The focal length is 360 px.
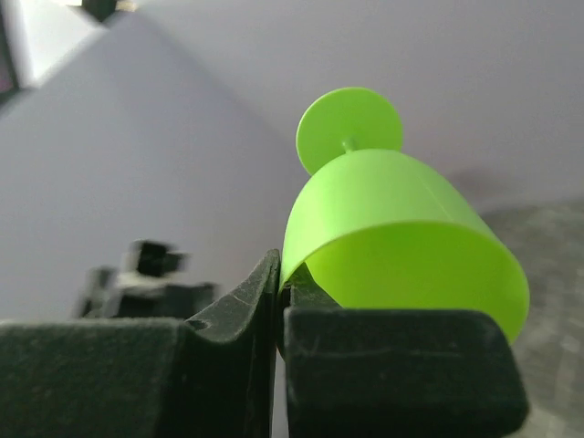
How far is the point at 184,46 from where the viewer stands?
0.85 metres

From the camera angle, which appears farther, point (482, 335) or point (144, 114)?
point (144, 114)

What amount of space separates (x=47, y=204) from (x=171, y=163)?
25.0cm

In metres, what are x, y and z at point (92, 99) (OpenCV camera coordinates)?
(-0.433, -0.247, 0.747)

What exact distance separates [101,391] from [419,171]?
0.13 meters

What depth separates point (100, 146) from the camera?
0.74 metres

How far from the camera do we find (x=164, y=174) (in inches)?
31.27

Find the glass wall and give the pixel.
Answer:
(401, 219)

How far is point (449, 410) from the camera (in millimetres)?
30

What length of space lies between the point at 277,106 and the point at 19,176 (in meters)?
0.55

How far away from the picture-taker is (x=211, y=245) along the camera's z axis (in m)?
0.82

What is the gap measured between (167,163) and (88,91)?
8.38 inches

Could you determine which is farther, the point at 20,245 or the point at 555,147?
the point at 20,245

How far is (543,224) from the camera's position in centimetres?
62.9

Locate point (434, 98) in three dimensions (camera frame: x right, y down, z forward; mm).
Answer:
(240, -209, 629)

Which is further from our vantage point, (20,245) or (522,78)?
(20,245)

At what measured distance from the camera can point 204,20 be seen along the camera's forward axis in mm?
747

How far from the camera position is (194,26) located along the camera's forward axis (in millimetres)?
779
